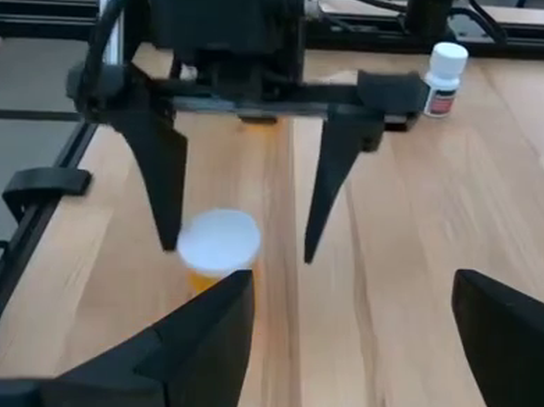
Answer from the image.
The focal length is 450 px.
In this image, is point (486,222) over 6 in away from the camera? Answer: Yes.
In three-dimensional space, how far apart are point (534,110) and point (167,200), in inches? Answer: 16.5 in.
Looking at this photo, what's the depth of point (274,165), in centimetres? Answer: 39.5 cm.
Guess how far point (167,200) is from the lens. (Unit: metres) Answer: 0.249 m.
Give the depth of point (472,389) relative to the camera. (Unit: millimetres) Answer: 250 mm.
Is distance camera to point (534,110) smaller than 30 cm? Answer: No.
